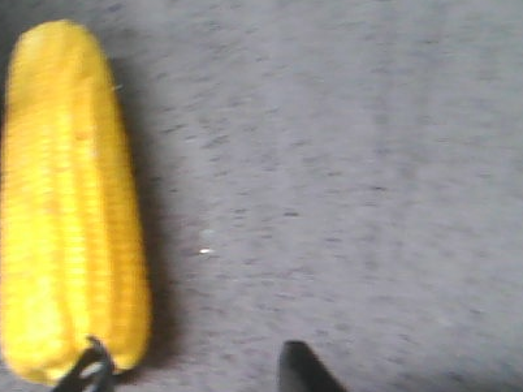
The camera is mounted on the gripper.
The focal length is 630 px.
corn in frame - Yes
